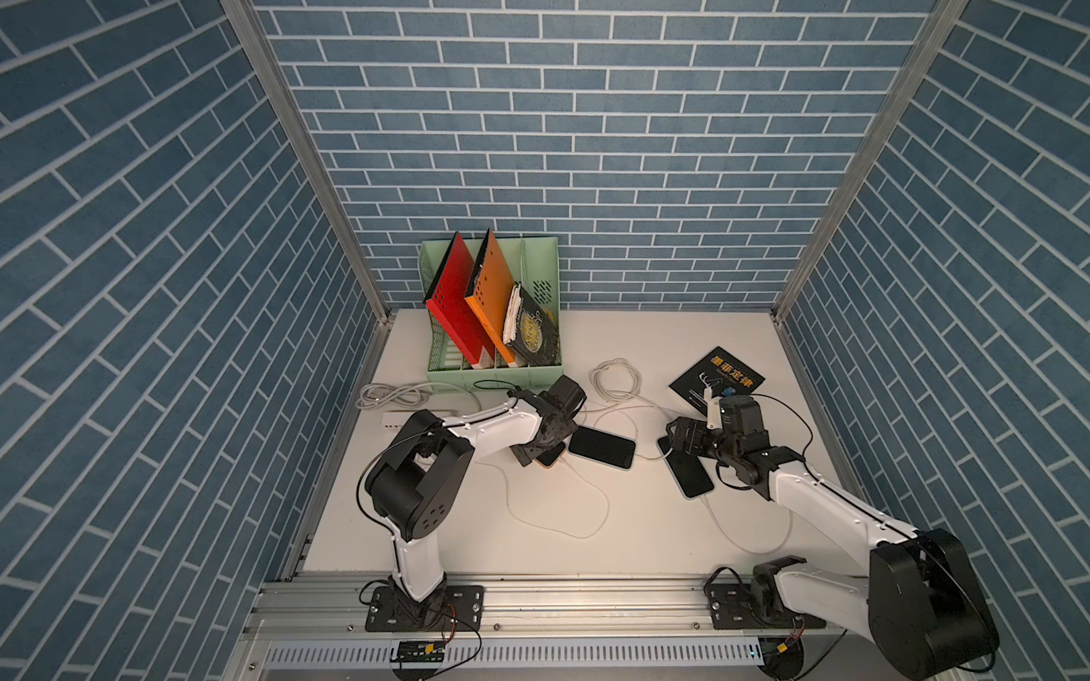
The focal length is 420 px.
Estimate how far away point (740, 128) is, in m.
0.87
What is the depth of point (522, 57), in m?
0.77
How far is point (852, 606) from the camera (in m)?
0.50
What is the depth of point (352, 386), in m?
1.11
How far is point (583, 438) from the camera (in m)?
0.96
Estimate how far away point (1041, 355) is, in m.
0.59
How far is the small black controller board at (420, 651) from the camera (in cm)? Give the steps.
Real size ≈ 8.2 cm
Opposite edges: (397, 651), (444, 651)
Apparent size = 444 - 397 = 47 px
Distance from the camera = focal length × real size / apparent size = 420 × 8.2 / 47 = 73.3 cm
